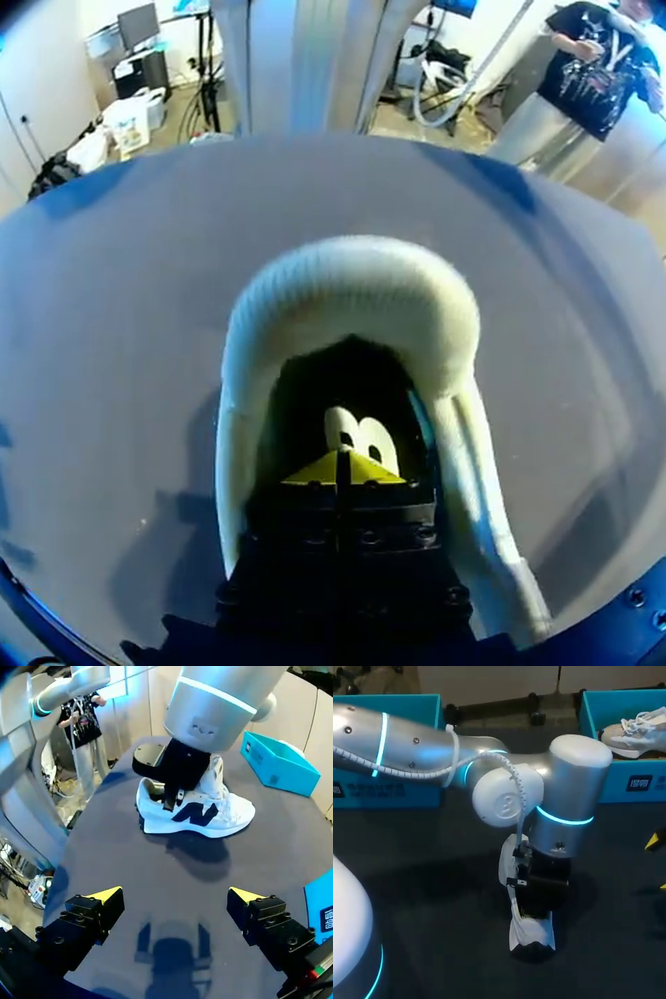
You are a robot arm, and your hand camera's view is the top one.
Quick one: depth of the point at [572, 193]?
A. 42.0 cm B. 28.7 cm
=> B.
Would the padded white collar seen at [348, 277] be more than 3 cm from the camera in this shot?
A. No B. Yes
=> B.
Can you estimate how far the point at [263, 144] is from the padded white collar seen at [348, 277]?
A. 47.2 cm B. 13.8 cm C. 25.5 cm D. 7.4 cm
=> C.
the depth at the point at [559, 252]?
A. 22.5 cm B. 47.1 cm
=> A.
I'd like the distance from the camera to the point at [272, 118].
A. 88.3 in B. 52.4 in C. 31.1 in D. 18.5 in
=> D.
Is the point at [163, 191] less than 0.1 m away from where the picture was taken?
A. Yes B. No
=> B.
